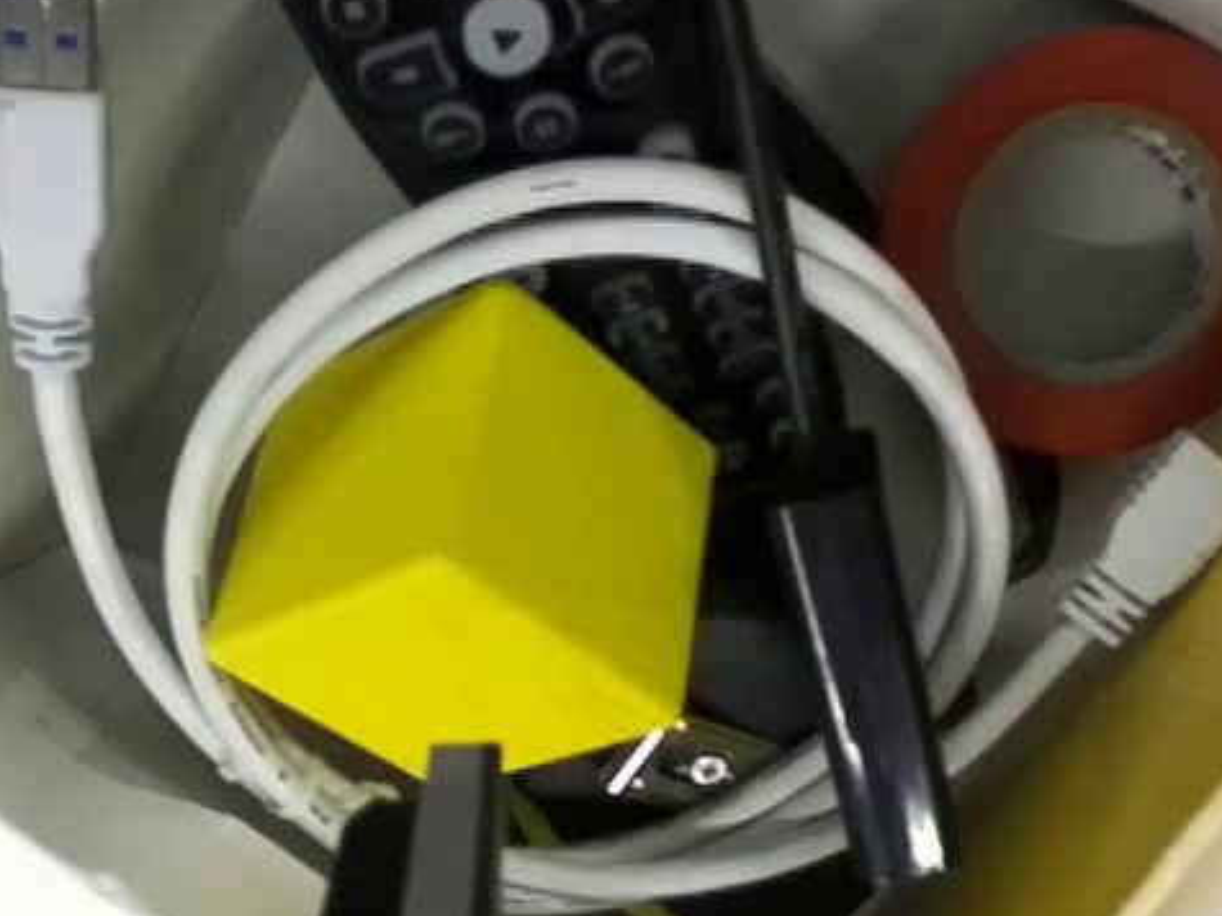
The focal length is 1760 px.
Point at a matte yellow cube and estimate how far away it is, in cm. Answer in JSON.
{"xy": [474, 521], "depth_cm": 22.4}
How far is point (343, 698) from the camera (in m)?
0.248
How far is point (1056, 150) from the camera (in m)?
0.290
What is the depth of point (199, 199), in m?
0.294
